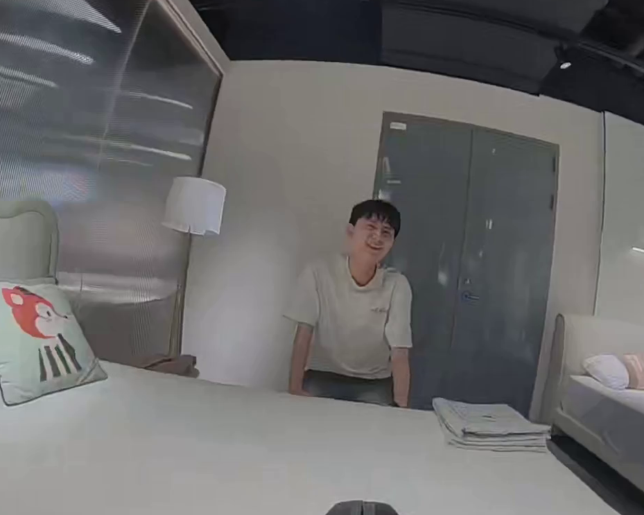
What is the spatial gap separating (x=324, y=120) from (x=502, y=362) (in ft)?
7.572

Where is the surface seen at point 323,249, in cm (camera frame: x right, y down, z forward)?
(0.9, -6.2, 287.6)

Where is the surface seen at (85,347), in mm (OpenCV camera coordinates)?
(-790, 257, 1143)

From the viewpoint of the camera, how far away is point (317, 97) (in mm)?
3032

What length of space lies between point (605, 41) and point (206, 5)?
3624 mm

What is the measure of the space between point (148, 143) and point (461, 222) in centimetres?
222.3

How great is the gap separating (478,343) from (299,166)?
6.195 feet

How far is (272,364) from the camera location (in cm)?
280.5

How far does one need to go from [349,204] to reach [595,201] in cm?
200.3

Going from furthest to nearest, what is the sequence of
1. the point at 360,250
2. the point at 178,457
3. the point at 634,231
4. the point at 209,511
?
the point at 634,231
the point at 360,250
the point at 178,457
the point at 209,511

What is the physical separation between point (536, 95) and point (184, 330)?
3.401 metres

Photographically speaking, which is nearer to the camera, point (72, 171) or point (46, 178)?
point (46, 178)

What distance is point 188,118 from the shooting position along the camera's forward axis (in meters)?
2.800

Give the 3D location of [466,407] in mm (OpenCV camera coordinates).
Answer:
(459, 473, 1132)

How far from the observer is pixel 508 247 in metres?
2.745

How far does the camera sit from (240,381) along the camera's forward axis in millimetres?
2809

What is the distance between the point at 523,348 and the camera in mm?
2655

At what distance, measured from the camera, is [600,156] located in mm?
2728

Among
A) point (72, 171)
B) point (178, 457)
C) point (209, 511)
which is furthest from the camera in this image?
point (72, 171)

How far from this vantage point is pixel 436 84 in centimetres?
293.8

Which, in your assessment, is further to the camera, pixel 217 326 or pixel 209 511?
pixel 217 326

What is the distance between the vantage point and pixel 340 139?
297.0 cm

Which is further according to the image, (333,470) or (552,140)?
(552,140)
